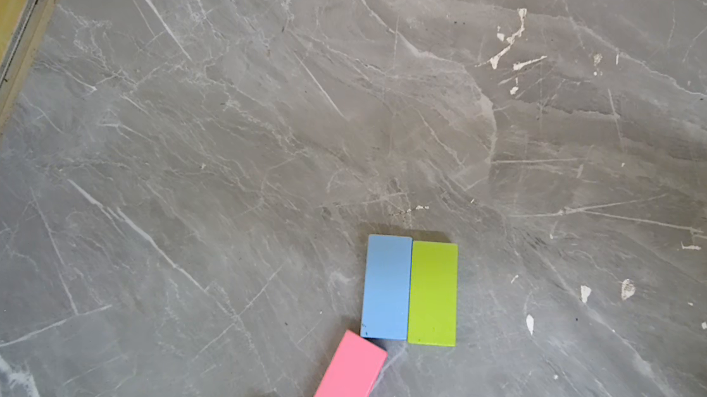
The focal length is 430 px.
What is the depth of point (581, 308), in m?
0.285
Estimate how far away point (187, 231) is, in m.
0.288
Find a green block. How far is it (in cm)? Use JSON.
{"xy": [433, 262], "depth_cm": 27.4}
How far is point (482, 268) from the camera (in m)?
0.290
